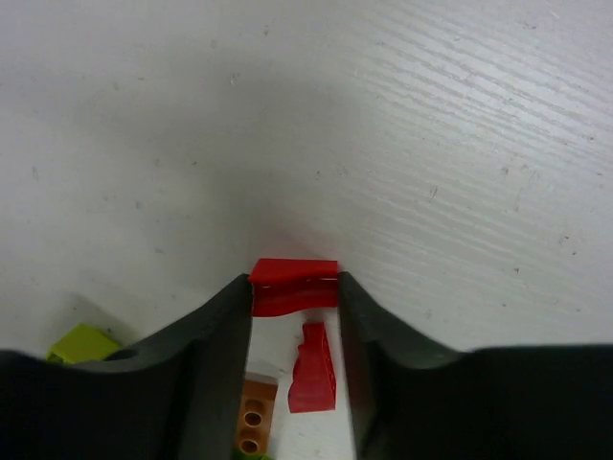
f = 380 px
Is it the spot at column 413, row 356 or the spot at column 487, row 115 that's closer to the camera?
spot at column 413, row 356
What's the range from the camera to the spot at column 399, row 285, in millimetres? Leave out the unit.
150
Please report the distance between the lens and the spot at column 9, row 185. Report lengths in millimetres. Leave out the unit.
153
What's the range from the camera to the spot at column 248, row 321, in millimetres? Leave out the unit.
133
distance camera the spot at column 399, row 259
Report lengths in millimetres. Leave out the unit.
147
